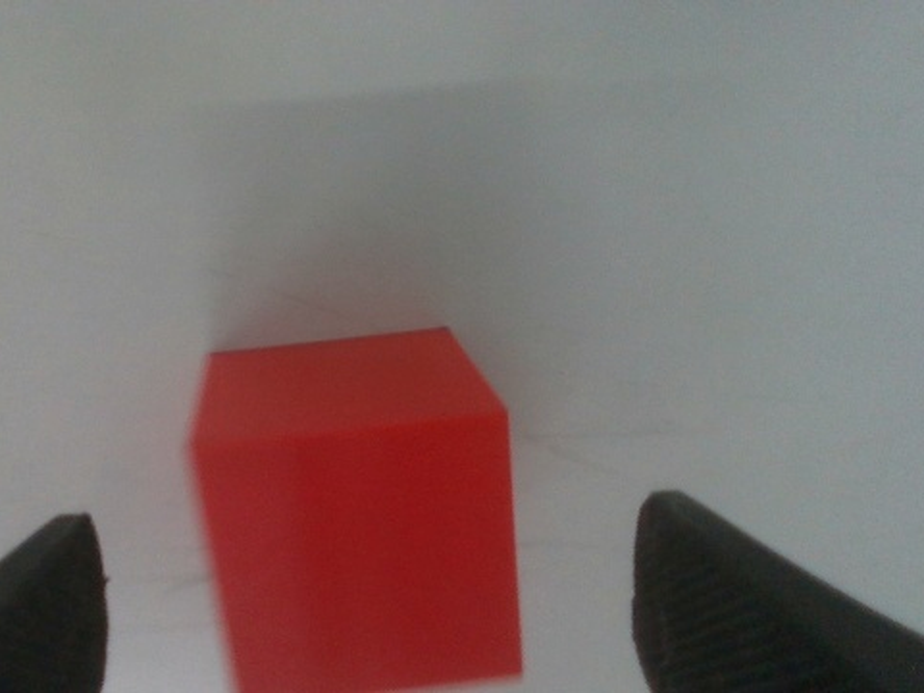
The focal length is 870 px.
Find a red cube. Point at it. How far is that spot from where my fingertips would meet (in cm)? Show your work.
Where the fingertips would meet: pixel (380, 574), depth: about 11.9 cm
Red cube: pixel (349, 443), depth: about 13.5 cm
Ahead = object depth - fingertip depth = 13.5 - 11.9 = 1.6 cm
Right of the fingertips: about -0.4 cm
Down from the fingertips: about -1.6 cm
Straight-line distance = sqrt(ahead^2 + right^2 + down^2) = sqrt(1.6^2 + (-0.4)^2 + (-1.6)^2) = 2.3 cm
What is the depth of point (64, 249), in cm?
16.3
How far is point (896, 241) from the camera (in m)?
0.18
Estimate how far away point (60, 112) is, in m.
0.16
